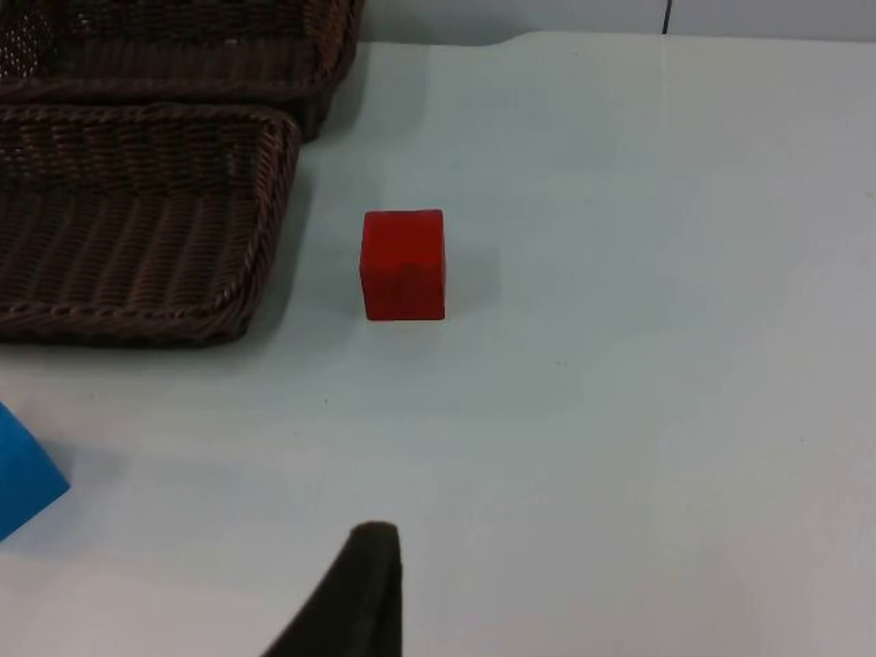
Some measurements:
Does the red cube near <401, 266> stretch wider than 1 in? Yes.
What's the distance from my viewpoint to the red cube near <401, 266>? It's roughly 19.0 in from the lens.
